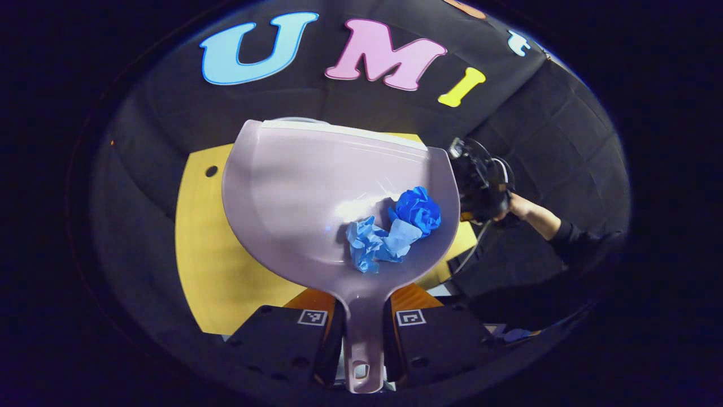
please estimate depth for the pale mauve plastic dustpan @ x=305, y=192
14.2 cm
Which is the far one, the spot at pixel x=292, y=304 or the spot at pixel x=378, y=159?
the spot at pixel x=378, y=159
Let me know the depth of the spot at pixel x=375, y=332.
8.0 cm
